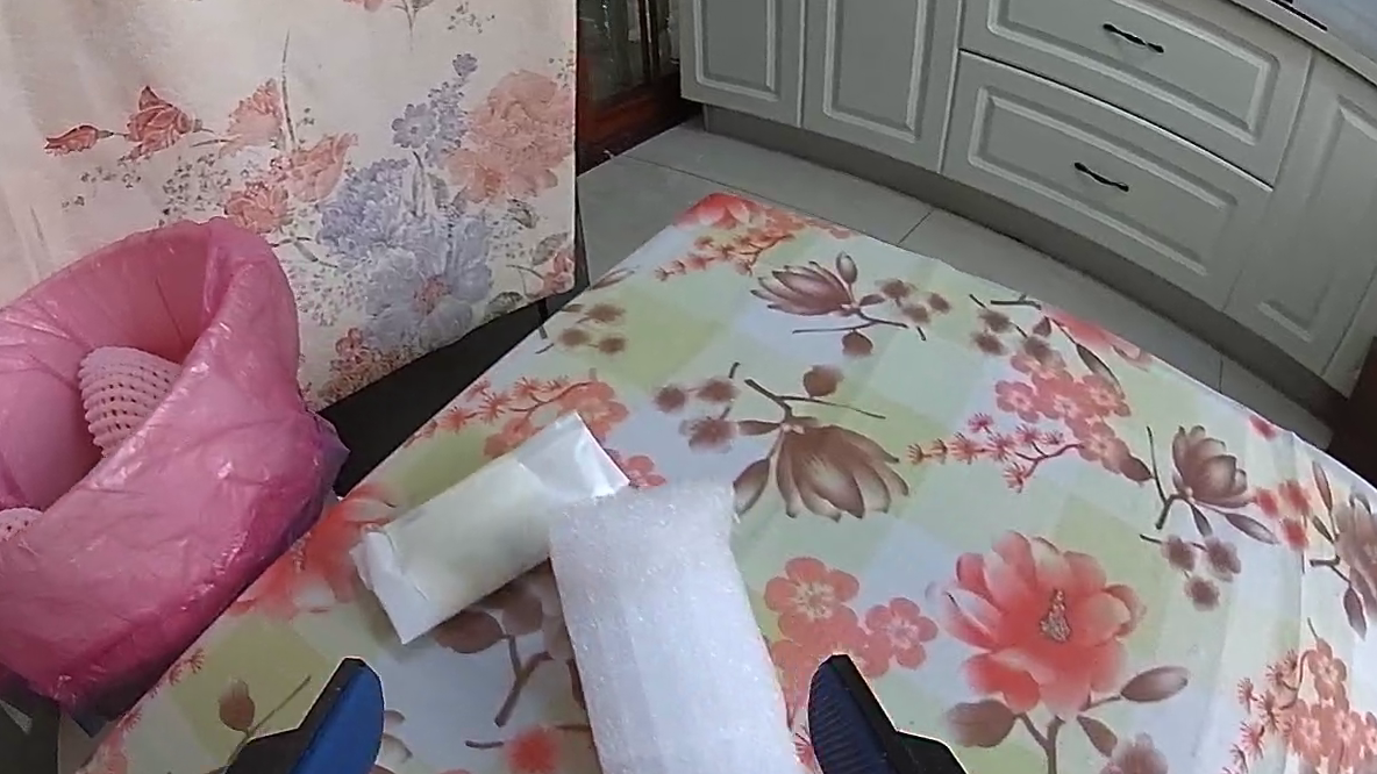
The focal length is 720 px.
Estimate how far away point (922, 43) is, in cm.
120.7
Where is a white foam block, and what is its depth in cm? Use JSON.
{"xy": [684, 701], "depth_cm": 17.9}
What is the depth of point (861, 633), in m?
0.22
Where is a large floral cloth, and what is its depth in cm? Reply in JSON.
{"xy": [1156, 617], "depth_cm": 20.4}
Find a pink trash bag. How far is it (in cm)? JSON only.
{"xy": [155, 534], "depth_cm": 22.9}
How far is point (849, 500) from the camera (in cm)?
25.6
